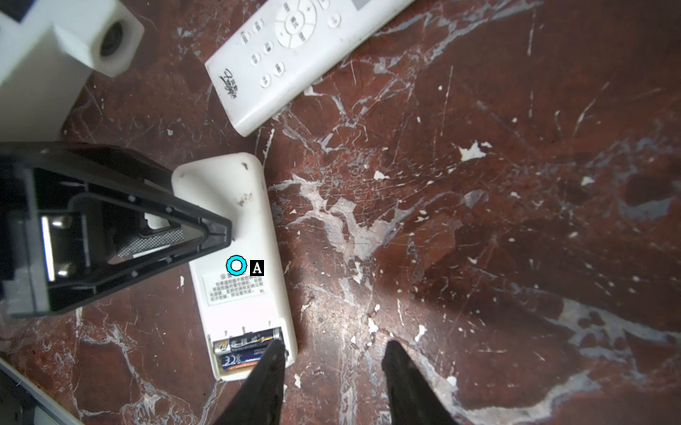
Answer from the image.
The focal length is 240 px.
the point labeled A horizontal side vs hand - left
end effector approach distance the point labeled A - 60 mm
